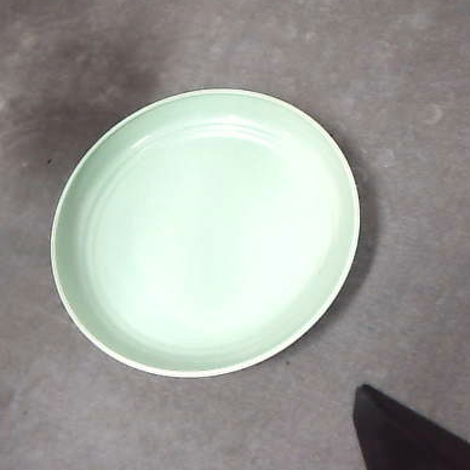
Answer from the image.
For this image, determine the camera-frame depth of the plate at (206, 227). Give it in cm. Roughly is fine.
37

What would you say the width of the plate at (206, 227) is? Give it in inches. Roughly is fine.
8

